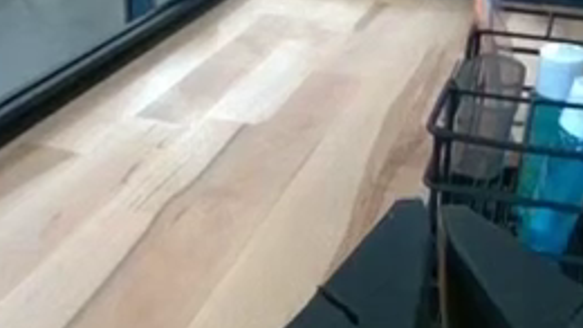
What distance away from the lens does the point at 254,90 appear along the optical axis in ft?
1.711

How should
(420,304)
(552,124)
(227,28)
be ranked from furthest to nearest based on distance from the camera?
(227,28) > (552,124) > (420,304)

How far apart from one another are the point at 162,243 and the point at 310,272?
0.254ft

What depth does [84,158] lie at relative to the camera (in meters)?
0.440

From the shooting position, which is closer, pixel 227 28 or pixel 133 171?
pixel 133 171

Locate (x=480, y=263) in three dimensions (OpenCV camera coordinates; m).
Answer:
(0.022, 0.012, 0.083)

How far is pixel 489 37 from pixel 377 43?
0.244 metres

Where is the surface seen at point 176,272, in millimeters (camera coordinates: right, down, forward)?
(-54, 51, 357)

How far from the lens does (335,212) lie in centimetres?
39.7

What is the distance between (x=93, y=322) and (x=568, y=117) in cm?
22.5

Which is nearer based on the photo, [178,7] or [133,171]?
[133,171]

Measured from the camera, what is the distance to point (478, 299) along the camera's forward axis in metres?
0.081

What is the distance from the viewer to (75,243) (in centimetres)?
37.6

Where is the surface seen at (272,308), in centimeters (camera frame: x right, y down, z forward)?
(-0.8, 6.5, 33.7)

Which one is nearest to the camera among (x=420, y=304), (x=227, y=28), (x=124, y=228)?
(x=420, y=304)

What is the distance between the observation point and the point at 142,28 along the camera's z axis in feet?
1.931

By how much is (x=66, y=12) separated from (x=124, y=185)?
2462mm

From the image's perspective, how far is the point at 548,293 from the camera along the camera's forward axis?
2.93 inches

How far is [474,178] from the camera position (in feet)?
1.059

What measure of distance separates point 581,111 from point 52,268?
10.06 inches

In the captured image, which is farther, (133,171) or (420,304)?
(133,171)

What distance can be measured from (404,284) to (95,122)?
422mm

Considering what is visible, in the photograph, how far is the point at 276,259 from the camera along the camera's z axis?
365 millimetres
